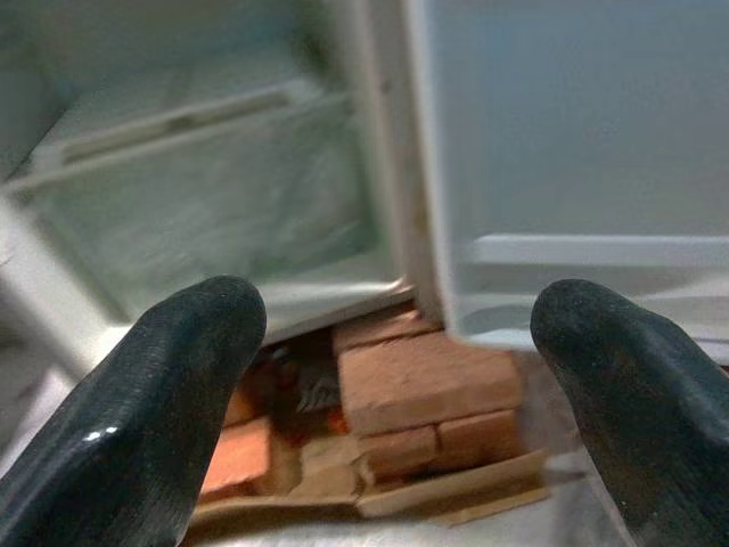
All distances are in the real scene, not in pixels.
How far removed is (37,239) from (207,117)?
0.234 metres

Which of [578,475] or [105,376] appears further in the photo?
[578,475]

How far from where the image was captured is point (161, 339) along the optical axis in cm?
6.7

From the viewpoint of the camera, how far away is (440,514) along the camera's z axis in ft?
1.983

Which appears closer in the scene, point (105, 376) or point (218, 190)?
point (105, 376)

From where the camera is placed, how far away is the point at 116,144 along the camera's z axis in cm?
48.0

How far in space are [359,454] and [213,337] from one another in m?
0.650

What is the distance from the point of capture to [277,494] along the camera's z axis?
2.098ft

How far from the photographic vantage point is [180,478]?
2.69 inches

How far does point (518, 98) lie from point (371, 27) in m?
0.130

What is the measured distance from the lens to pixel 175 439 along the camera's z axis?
0.066 m

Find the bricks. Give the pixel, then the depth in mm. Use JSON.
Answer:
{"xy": [426, 389], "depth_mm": 529}

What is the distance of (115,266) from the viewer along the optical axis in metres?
0.561

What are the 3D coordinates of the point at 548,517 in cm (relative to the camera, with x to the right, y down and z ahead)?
(23.3, 31.1, 58.5)

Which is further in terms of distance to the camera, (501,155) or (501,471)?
(501,471)

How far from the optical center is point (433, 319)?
1.880 feet

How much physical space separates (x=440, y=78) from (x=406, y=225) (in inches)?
7.66

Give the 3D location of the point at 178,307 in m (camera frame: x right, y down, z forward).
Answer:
(-0.031, 0.005, 0.075)
